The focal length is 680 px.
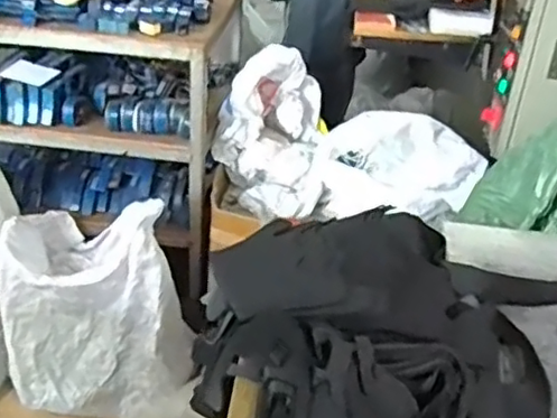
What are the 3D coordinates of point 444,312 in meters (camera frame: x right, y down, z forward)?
(0.192, 0.119, 0.789)

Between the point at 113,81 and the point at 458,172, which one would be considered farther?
the point at 113,81

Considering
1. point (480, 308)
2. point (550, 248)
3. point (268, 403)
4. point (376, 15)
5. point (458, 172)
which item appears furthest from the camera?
point (376, 15)

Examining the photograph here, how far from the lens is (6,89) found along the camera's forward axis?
5.985 feet

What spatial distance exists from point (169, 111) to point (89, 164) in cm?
49.5

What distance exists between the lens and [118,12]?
5.669ft

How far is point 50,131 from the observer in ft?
6.277

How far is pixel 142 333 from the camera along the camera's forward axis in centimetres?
184.6

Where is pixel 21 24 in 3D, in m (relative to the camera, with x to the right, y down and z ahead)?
(-0.661, -0.476, 1.726)

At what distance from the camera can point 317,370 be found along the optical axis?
0.664m

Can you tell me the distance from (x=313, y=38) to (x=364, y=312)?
1.606 m

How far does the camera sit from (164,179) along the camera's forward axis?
2038 mm

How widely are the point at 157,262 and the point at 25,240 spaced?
0.408 meters

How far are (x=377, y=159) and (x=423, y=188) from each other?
0.439ft

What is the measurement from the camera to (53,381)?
187.4 cm

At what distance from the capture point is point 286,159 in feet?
6.209

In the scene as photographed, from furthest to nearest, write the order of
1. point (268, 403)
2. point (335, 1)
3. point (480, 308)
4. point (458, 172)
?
point (335, 1) > point (458, 172) > point (480, 308) > point (268, 403)

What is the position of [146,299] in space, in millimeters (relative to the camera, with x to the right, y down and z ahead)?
(-350, 240, 1789)

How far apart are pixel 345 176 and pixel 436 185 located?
0.237 metres

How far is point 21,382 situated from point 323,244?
1347 millimetres

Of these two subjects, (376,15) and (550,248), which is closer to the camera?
(550,248)

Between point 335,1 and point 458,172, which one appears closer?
point 458,172

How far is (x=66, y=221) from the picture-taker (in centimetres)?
193.6
